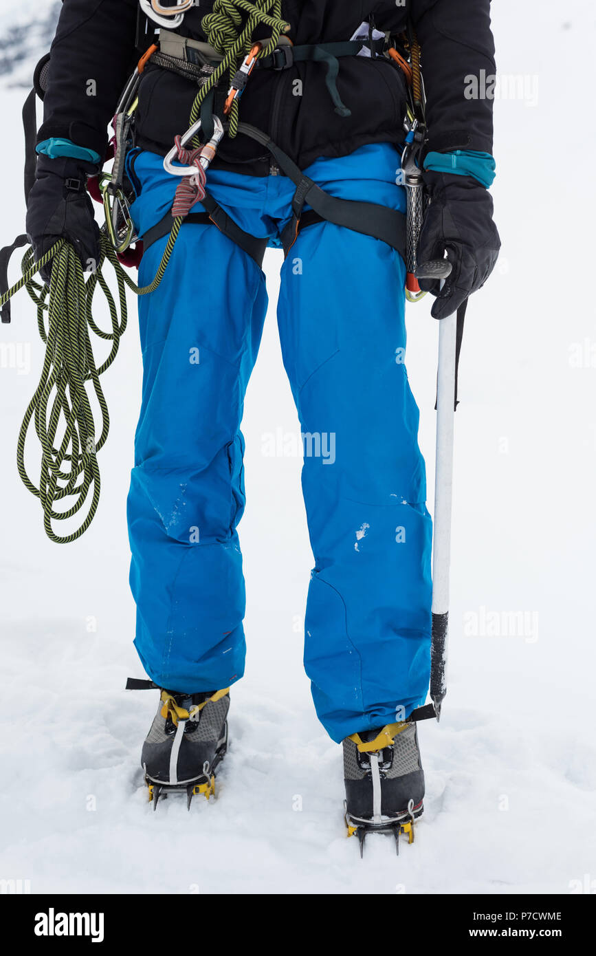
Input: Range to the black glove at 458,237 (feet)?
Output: ~4.8 feet
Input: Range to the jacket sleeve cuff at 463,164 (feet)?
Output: ~4.9 feet
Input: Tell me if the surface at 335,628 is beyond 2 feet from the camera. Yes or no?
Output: Yes
